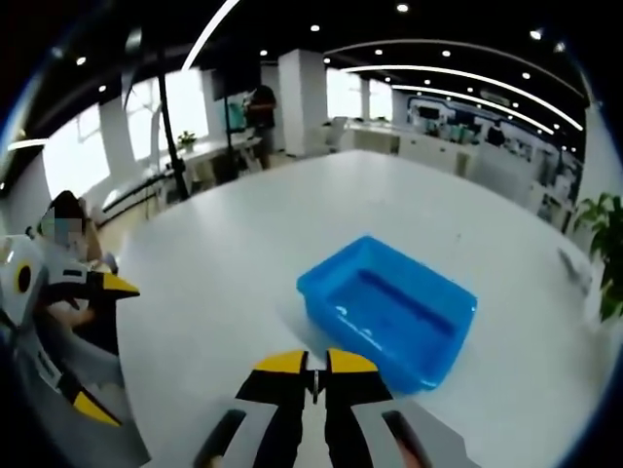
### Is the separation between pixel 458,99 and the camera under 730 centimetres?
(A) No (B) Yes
(B) Yes

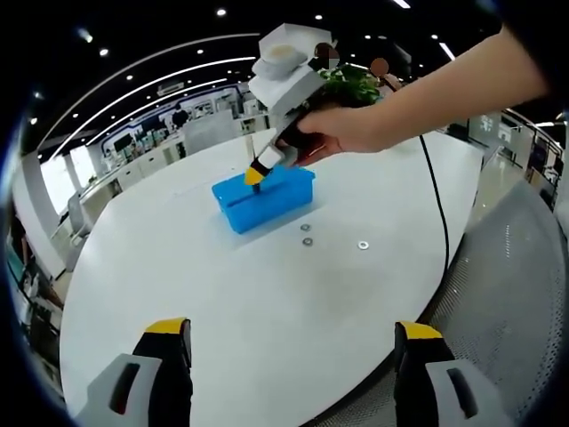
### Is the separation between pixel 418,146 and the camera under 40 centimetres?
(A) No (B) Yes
(A) No

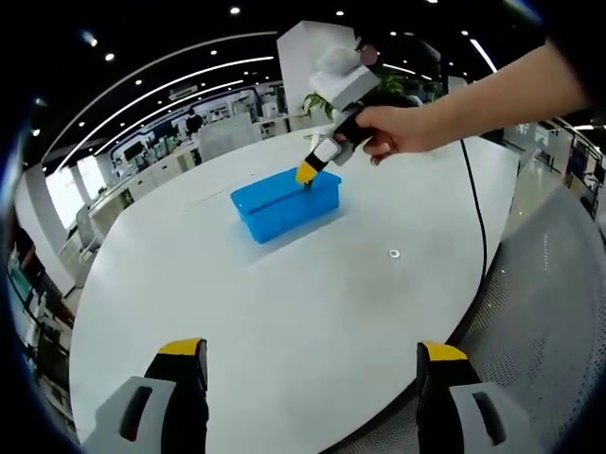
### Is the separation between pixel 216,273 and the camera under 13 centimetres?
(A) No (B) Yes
(A) No

